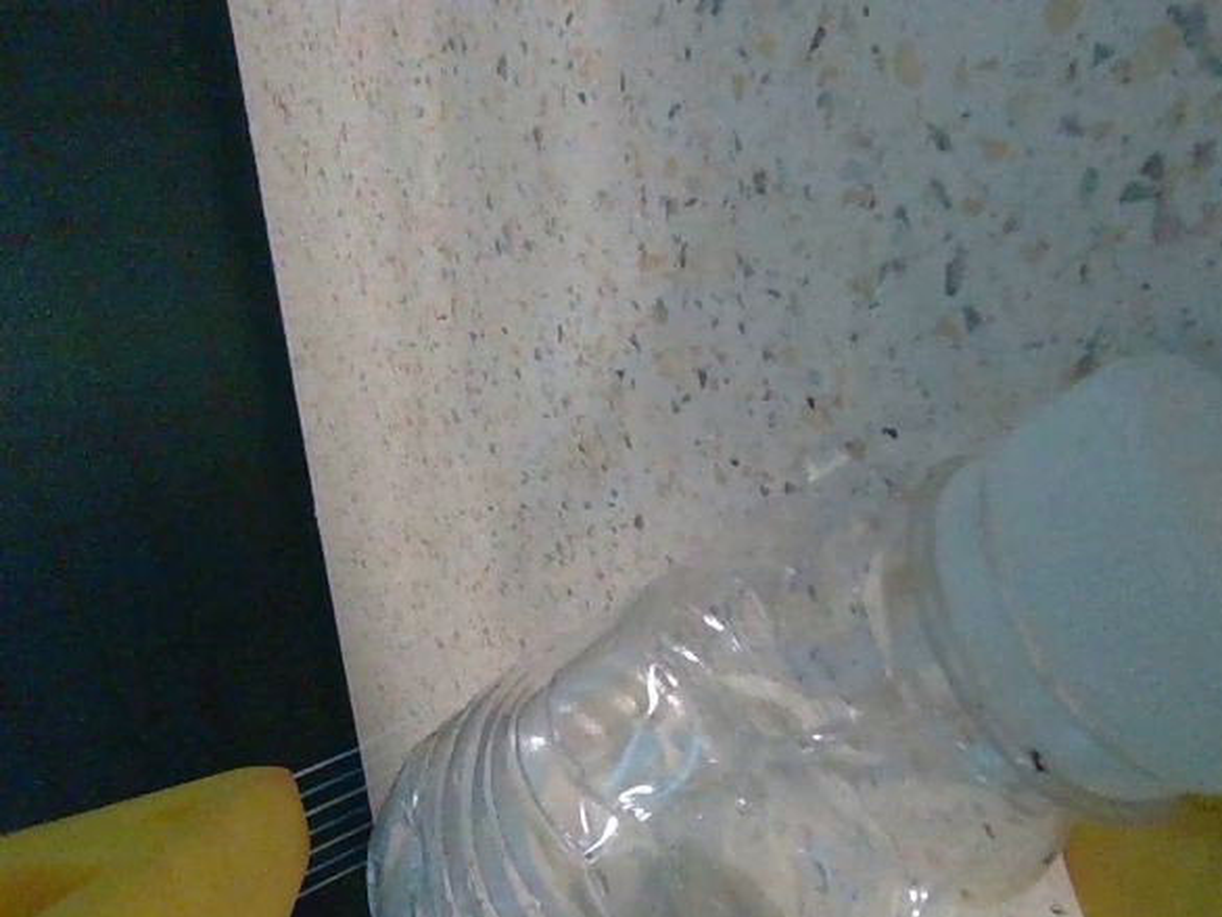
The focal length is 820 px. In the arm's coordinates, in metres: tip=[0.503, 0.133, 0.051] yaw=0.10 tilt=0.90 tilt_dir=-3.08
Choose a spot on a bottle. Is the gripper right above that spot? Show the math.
Bottle: at (773, 792)
Spot straight below the gripper: (818, 731)
Gap right in the image ~ -0.003 m
Gap up in the image ~ -0.010 m
Image right, in the arm's axes = (cos(yaw), sin(yaw)) = (cos(0.10), sin(0.10)) = (0.995, 0.100)
Image up, in the arm's axes = (-sin(yaw), cos(yaw)) = (-0.100, 0.995)
Move = gap right * image right + gap up * image up = -0.003 * (0.995, 0.100) + (-0.010) * (-0.100, 0.995) = (-0.002, -0.010) m
New position = tip + move = (0.503, 0.133) + (-0.002, -0.010) = (0.501, 0.123) m
Distance to move = sqrt((-0.002)**2 + (-0.010)**2) = 0.010 m
Lined up (within 0.02 m)? 0.010 < 0.02, so yes
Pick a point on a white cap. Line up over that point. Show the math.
White cap: at (1139, 548)
Spot straight below the gripper: (818, 731)
Gap right in the image ~ 0.032 m
Gap up in the image ~ 0.040 m
Image right, in the arm's axes = (cos(yaw), sin(yaw)) = (cos(0.10), sin(0.10)) = (0.995, 0.100)
Image up, in the arm's axes = (-sin(yaw), cos(yaw)) = (-0.100, 0.995)
Move = gap right * image right + gap up * image up = 0.032 * (0.995, 0.100) + 0.040 * (-0.100, 0.995) = (0.028, 0.043) m
New position = tip + move = (0.503, 0.133) + (0.028, 0.043) = (0.531, 0.176) m
Distance to move = sqrt(0.028**2 + 0.043**2) = 0.051 m
Lined up to begin with (within 0.02 m)? 0.051 >= 0.02, so no
